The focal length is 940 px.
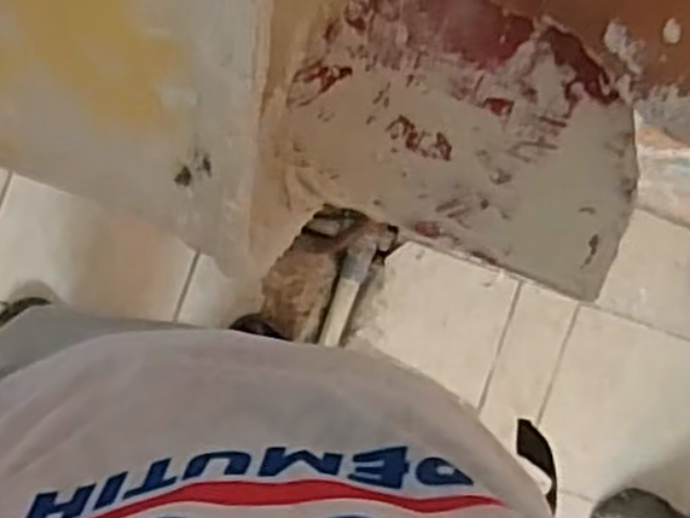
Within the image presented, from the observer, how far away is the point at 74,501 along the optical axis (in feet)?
1.068

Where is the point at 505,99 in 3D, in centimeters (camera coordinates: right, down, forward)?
(5.2, -5.2, 30.7)

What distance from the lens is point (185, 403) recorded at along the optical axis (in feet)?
1.185

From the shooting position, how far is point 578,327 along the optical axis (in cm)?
152.6

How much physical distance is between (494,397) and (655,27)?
1.280 metres

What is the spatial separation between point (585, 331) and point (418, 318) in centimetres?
28.3

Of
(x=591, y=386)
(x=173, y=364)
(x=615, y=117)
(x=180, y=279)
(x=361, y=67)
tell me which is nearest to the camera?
(x=615, y=117)

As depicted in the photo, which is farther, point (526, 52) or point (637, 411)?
point (637, 411)

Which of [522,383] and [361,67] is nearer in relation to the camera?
[361,67]

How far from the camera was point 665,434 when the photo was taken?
1.553 meters

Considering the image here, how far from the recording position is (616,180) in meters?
0.297

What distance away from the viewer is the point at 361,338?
57.12 inches

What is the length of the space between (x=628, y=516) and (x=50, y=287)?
0.956 m

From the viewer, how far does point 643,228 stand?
5.080 feet

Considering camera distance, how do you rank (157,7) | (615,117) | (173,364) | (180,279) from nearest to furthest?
1. (157,7)
2. (615,117)
3. (173,364)
4. (180,279)

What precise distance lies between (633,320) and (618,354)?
0.230 feet

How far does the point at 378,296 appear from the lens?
144.7 centimetres

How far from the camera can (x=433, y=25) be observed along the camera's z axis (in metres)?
0.313

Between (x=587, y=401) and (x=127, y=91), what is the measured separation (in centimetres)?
138.0

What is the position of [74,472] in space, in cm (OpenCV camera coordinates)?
(-9.8, 7.7, 33.7)

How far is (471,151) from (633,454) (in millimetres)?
1368

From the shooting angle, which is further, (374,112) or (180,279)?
(180,279)

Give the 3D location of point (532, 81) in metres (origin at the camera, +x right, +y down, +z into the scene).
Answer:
(0.060, -0.057, 0.303)
